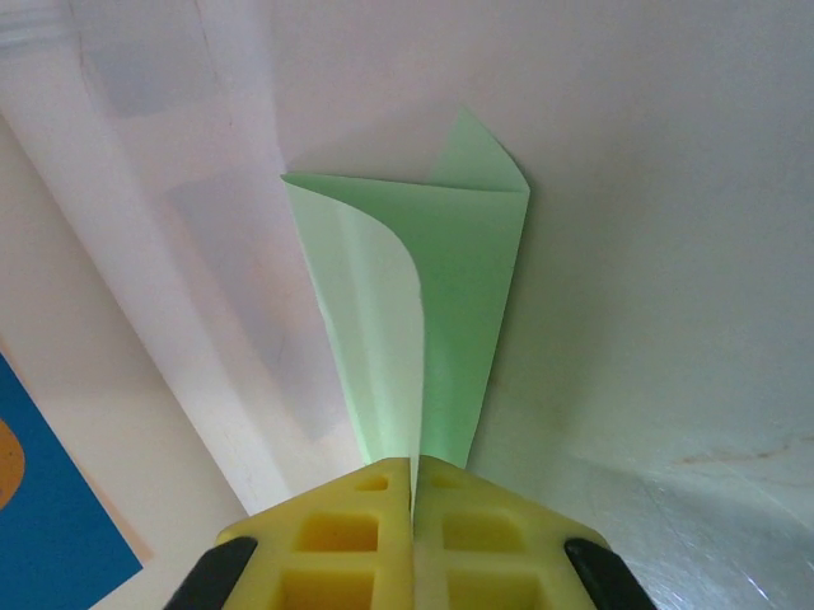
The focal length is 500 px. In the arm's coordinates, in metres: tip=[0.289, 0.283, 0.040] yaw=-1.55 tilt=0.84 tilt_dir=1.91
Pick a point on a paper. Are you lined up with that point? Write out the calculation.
Paper: at (377, 257)
Going straight down, the gripper lands at: (504, 404)
Gap right in the image ~ -0.038 m
Gap up in the image ~ 0.021 m
Image right, in the arm's axes = (cos(yaw), sin(yaw)) = (cos(-1.55), sin(-1.55)) = (0.021, -1.000)
Image up, in the arm's axes = (-sin(yaw), cos(yaw)) = (1.000, 0.021)
Move = gap right * image right + gap up * image up = -0.038 * (0.021, -1.000) + 0.021 * (1.000, 0.021) = (0.020, 0.038) m
Target = tip + move = (0.289, 0.283) + (0.020, 0.038) = (0.309, 0.321) m
Distance to move = sqrt(0.020**2 + 0.038**2) = 0.043 m
Lined up (within 0.02 m)? 0.043 >= 0.02, so no
